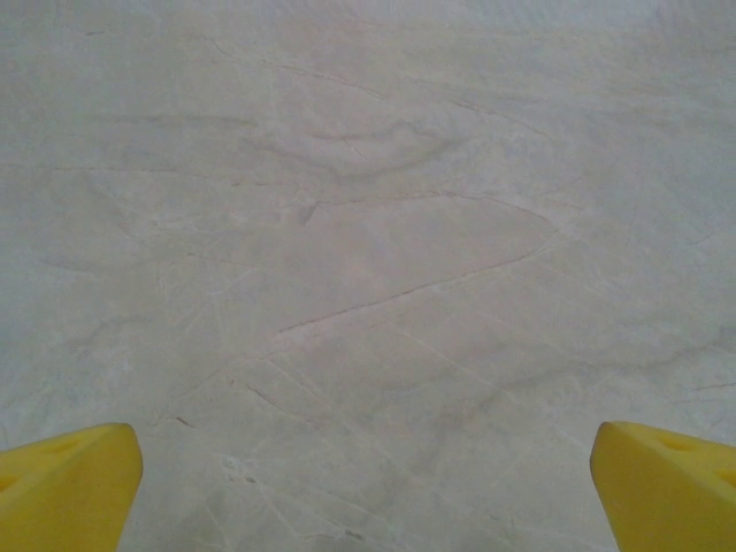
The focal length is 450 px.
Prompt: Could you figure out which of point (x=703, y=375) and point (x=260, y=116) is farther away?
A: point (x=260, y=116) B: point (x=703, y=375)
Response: A

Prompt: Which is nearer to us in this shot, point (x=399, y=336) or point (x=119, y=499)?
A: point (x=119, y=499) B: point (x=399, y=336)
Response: A

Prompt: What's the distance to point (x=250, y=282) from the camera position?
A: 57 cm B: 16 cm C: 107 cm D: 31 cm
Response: B

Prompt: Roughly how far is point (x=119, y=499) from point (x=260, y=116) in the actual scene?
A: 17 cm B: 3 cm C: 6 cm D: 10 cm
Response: A

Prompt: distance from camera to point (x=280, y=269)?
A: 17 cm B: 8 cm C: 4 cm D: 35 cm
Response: A

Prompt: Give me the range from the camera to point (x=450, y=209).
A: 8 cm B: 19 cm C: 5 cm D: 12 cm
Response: B

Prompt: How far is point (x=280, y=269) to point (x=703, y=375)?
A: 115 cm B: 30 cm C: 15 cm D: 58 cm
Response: C

